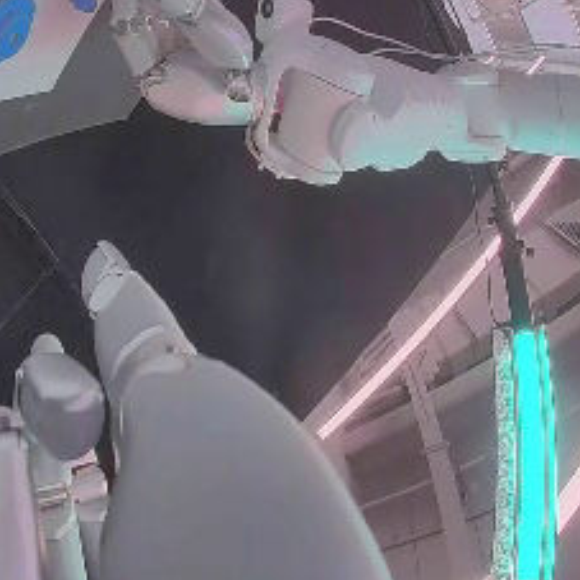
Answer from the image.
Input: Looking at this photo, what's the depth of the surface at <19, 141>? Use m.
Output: 0.39 metres
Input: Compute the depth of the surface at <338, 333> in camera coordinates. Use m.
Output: 1.47 metres
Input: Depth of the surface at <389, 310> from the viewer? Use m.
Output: 1.51 metres
